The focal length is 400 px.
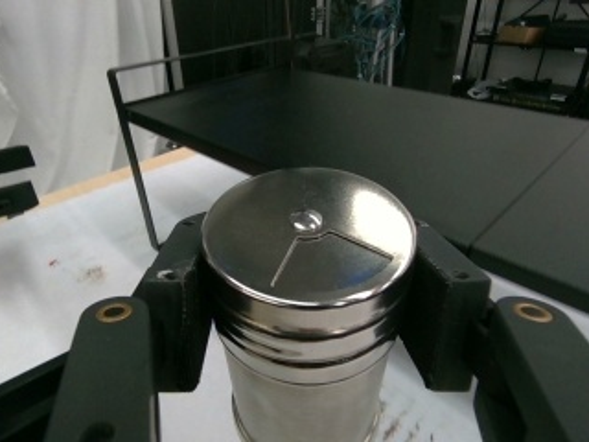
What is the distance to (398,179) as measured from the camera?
21.8 centimetres

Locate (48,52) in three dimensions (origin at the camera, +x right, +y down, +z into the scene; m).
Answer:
(-0.924, -0.634, 1.419)

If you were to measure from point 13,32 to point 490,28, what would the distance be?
289.9 centimetres

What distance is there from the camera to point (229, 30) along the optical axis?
1.931 metres

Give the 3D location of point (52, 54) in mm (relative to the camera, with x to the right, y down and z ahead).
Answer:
(-916, -631, 1430)

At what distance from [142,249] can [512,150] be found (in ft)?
1.112

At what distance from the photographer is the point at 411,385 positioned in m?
0.280

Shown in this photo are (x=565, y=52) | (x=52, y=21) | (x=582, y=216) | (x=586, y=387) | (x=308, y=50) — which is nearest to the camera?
(x=586, y=387)

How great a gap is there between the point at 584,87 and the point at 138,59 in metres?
2.449

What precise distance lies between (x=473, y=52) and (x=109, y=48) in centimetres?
258.3

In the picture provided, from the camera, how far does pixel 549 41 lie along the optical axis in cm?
246.5

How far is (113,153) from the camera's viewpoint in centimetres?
168.9

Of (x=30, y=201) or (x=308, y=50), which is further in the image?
(x=308, y=50)

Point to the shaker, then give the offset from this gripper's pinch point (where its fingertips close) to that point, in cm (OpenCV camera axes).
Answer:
(304, 304), offset (0.2, 0.7, -4.8)

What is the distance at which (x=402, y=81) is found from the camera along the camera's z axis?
2367 mm

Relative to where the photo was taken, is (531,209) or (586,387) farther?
(531,209)

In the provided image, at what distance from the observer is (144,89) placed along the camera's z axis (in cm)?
170.4

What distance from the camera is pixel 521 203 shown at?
198mm
